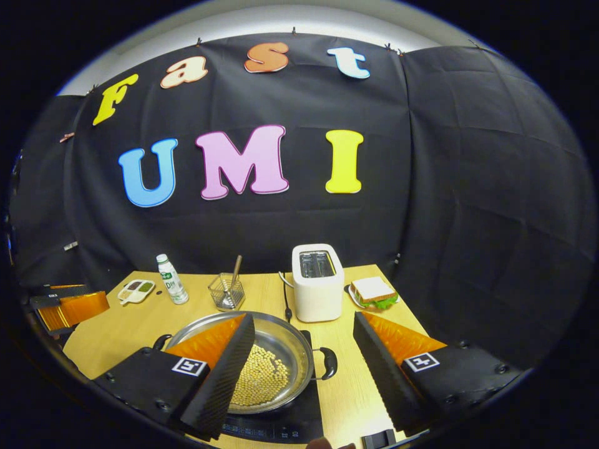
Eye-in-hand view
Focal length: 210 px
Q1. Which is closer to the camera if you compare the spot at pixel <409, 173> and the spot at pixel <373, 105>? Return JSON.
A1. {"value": "spot at pixel <373, 105>"}

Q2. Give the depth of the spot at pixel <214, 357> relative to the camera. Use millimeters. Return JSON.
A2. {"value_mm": 75}

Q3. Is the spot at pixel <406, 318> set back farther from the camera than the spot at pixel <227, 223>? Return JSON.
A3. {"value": false}

